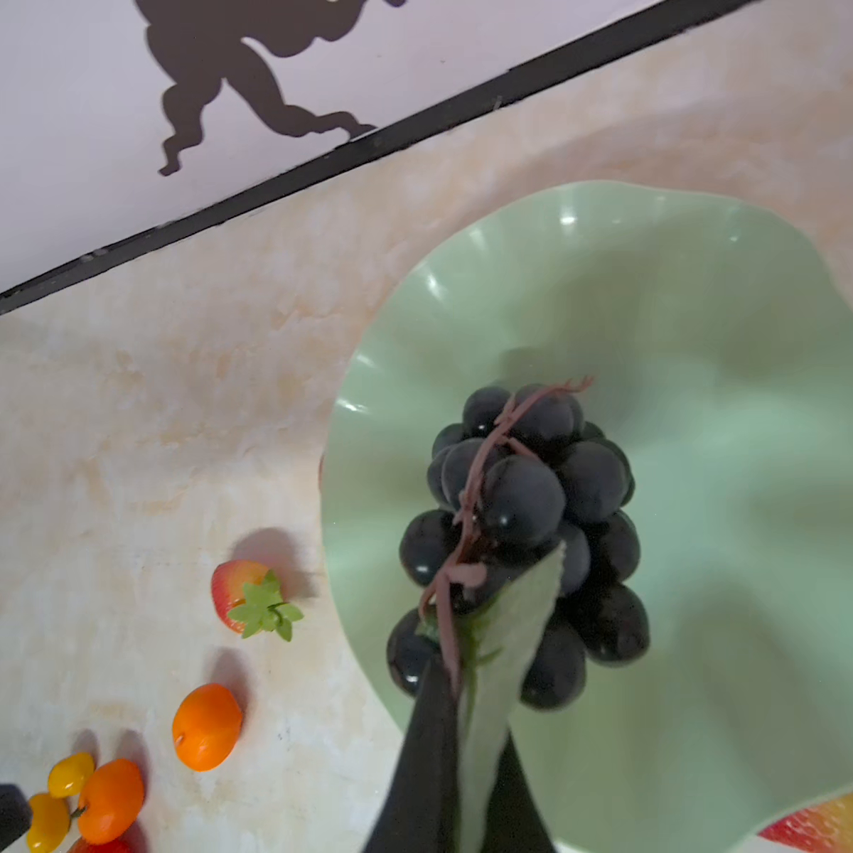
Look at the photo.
> Rejecting the object shown lower in the frame, which of the leaf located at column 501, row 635 or the strawberry located at column 847, row 824 would be chosen?
the leaf
> In the horizontal range covered by the tangerine located at column 207, row 721 and the leaf, is the tangerine located at column 207, row 721 at the right or left end?
left
> If depth keying removed only the more distant of the strawberry located at column 847, row 824 and the leaf, would the leaf disappear from the picture?
no
> Going by the picture, should the pale green fruit bowl located at column 781, row 431 be shifted right or left to make it less off-centre?
left
> Moving straight at a fixed speed, which of the strawberry located at column 847, row 824 or the leaf would take the camera more seconds to touch?
the strawberry
> Looking through the camera, which side of the leaf does the strawberry located at column 847, row 824 not sit on, right or left?
left
